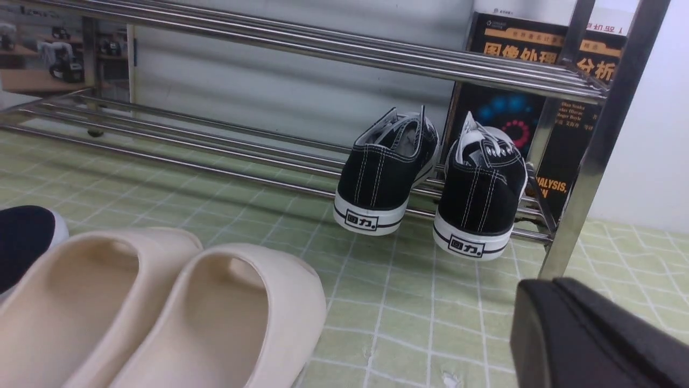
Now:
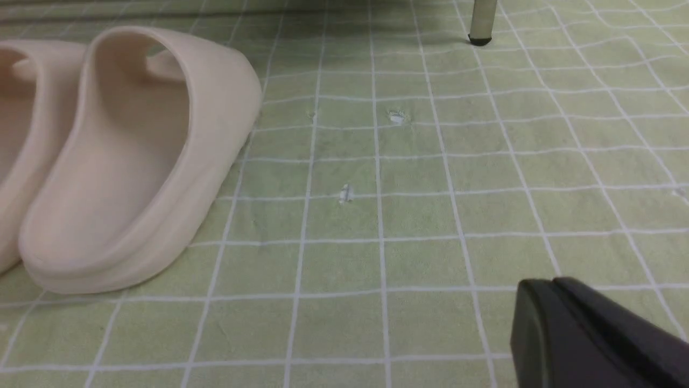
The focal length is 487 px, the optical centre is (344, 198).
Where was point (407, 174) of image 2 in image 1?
out of view
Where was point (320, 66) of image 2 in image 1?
[382, 297]
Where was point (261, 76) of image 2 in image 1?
[328, 296]
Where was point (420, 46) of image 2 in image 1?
[479, 300]
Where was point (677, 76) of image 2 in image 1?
out of view
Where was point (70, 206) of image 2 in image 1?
out of view
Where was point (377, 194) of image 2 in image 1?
out of view
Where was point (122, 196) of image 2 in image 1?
out of view
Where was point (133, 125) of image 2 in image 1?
[204, 328]
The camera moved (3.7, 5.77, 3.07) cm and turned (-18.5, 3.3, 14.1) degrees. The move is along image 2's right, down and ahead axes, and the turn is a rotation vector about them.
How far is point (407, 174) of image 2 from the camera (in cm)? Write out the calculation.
In image 1: out of view, so can't triangulate
Estimated depth: about 34.4 cm
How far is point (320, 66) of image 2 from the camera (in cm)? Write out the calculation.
In image 1: (382, 297)
Lens distortion: small
Corrected for the turn = (382, 297) rotated by (18.5, -3.3, -14.1) degrees = (357, 131)
Shift in y = 131 - 66 = 65 px
Pixels from centre = 131 - 198 = -67 px
Depth = (focal length * move down - pixels from centre * move ahead) / shift = (487 * 5.77 - (-67) * 3.07) / 65 = (2809.99 - (-205.69)) / 65 = 3015.68 / 65 = 46.4 cm
